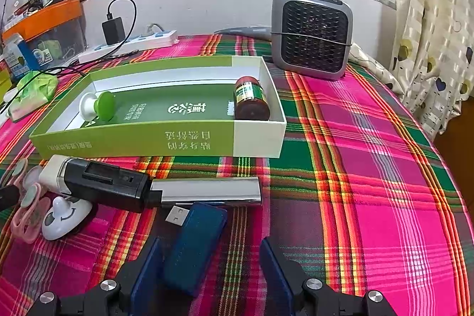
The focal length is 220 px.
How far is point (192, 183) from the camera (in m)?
0.146
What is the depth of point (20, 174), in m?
0.135
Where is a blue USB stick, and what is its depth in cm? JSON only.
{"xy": [203, 223], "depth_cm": 12.2}
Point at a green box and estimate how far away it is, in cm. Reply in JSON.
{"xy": [209, 131], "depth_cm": 15.3}
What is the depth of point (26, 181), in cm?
15.1
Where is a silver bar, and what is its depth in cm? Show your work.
Position in the image: (213, 190)
Endpoints: (162, 193), (260, 191)
Span in pixels = √((260 - 162)² + (193 - 191)²) = 98 px
Actual span ≈ 6.4 cm
Depth = focal length × actual span / span in pixels = 220 × 6.4 / 98 = 14.4 cm
